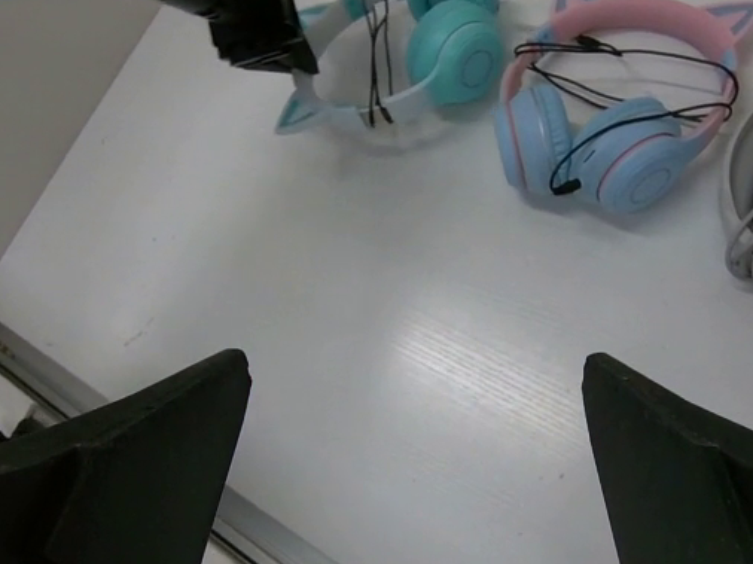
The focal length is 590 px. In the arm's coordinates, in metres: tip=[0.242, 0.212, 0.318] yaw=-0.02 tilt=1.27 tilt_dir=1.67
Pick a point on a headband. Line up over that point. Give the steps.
Headband: at (712, 29)
Spot straight below the gripper: (577, 464)
Error right in the picture: about 0.136 m
Error up in the picture: about 0.324 m
Picture right, in the arm's axes = (cos(yaw), sin(yaw)) = (cos(-0.02), sin(-0.02)) = (1.000, -0.020)
Picture up, in the arm's axes = (-sin(yaw), cos(yaw)) = (0.020, 1.000)
Move = error right * picture right + error up * picture up = 0.136 * (1.000, -0.020) + 0.324 * (0.020, 1.000) = (0.142, 0.321) m
Goal = tip + move = (0.242, 0.212) + (0.142, 0.321) = (0.384, 0.533) m
Distance to move = sqrt(0.142^2 + 0.321^2) = 0.351 m
Lined up before moving (within 0.02 m)? 0.351 >= 0.02, so no
